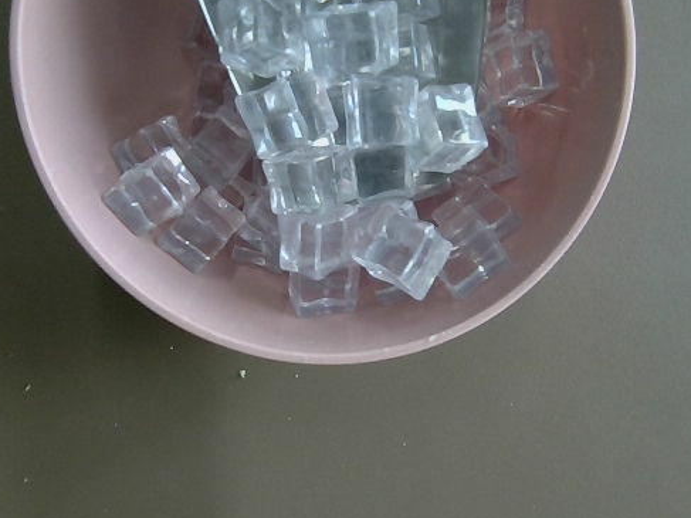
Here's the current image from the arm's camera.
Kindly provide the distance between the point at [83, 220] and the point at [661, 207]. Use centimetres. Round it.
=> Approx. 26 centimetres.
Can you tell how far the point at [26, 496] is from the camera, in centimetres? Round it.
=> Approx. 31 centimetres.
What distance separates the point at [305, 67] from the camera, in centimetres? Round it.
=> Approx. 22 centimetres.
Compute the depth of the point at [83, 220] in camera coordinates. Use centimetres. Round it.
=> Approx. 21 centimetres.
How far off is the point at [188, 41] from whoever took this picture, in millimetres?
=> Approx. 282 millimetres.
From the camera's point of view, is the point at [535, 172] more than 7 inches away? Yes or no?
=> Yes.
